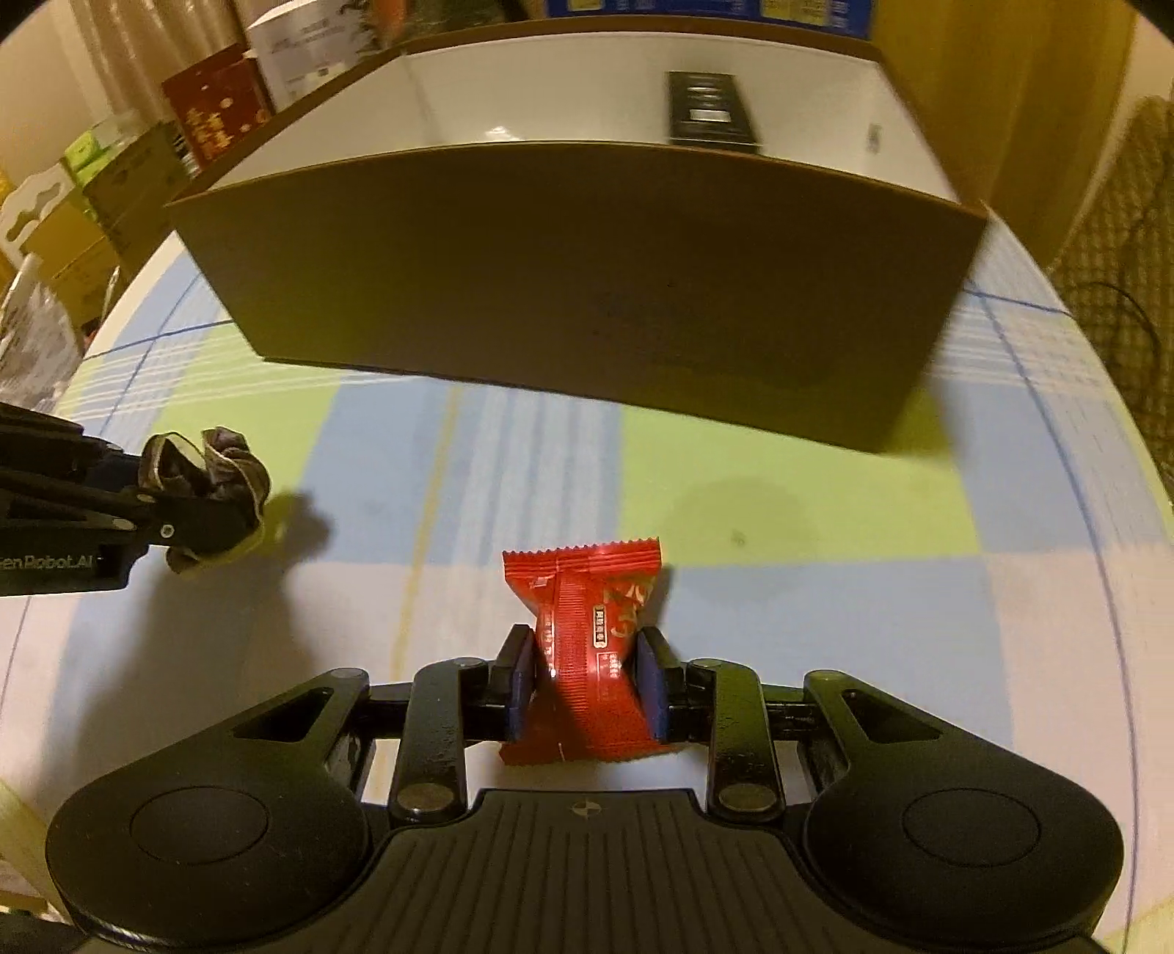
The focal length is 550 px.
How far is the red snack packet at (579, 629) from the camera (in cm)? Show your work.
True span ≈ 5.6 cm
Edge pixels: (579, 547), (581, 758)
Span in the image = sqrt((581 - 579)^2 + (758 - 547)^2) = 211 px
Depth = focal length * true span / span in the image = 550 * 5.6 / 211 = 14.6 cm
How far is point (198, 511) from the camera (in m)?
0.150
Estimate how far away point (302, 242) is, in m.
0.186
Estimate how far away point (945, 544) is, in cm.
18.2
